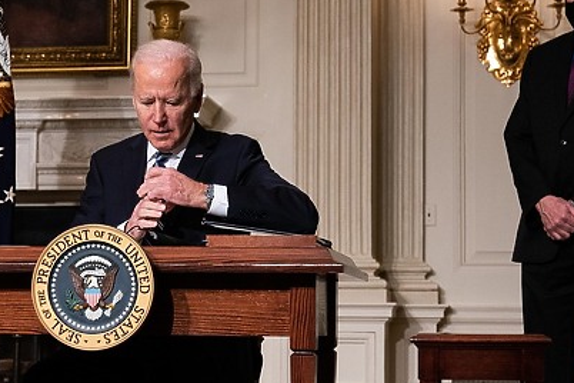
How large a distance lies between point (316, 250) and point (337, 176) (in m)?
3.98

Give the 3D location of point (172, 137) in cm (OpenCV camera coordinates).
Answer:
(-29, -14, 317)

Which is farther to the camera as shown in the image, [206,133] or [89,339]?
[206,133]

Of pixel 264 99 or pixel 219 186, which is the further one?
pixel 264 99

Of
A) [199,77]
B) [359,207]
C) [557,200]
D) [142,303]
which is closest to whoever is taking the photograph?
[142,303]

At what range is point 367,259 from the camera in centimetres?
639

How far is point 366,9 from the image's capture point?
6.54m

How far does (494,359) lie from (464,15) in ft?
13.5

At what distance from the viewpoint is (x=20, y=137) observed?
21.3ft

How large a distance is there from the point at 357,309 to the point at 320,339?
3397 millimetres

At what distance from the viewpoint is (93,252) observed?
251 centimetres

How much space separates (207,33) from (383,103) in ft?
3.31

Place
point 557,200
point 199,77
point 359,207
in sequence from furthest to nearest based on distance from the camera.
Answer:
1. point 359,207
2. point 557,200
3. point 199,77

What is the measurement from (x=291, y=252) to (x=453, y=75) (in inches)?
169

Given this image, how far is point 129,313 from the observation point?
2480mm

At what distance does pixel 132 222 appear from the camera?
2.80 metres

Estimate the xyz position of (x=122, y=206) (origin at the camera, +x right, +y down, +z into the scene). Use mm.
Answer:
(-424, 38, 3219)

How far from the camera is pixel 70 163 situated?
6.45 m

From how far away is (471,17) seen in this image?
262 inches

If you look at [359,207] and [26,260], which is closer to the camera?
[26,260]

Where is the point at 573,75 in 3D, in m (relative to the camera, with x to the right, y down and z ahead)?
(0.95, -0.38, 4.21)

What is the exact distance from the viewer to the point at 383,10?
22.1 ft

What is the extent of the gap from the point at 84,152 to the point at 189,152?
3.32 m
